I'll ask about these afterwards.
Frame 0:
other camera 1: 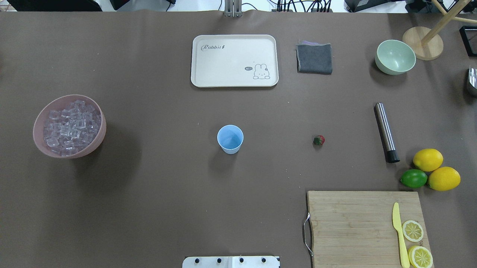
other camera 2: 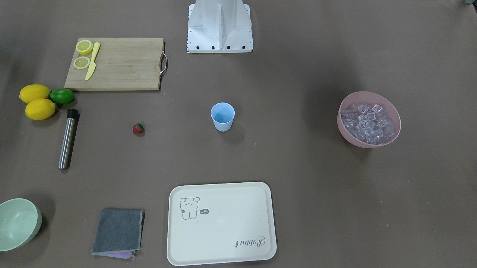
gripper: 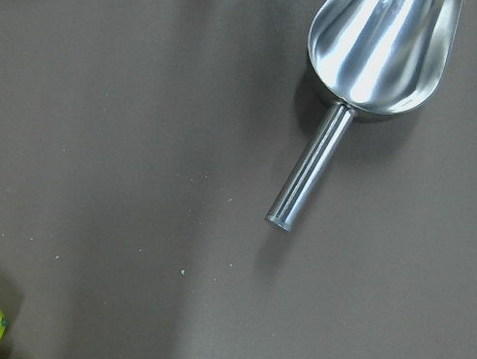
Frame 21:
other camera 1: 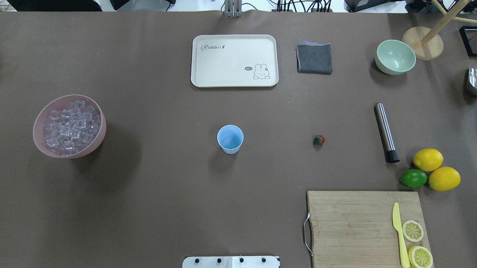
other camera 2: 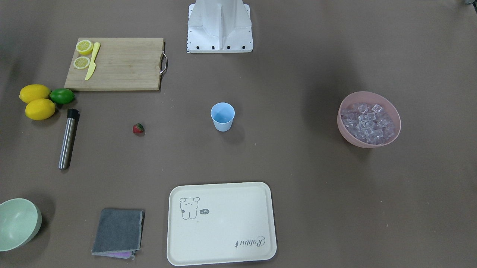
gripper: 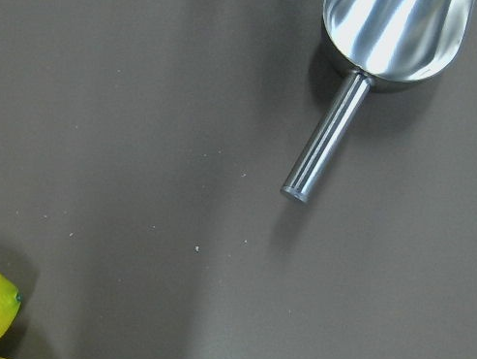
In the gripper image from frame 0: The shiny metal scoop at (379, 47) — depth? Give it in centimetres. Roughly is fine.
I'd estimate 33 centimeters.
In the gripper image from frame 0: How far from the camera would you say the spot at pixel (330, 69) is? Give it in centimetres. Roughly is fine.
33 centimeters, roughly.
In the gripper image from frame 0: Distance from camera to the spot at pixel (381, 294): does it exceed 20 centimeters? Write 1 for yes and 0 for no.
1
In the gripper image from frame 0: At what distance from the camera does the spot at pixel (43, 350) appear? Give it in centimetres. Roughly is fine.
About 33 centimeters from the camera.
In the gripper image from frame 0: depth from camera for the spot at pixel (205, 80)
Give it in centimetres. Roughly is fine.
Maybe 35 centimeters.
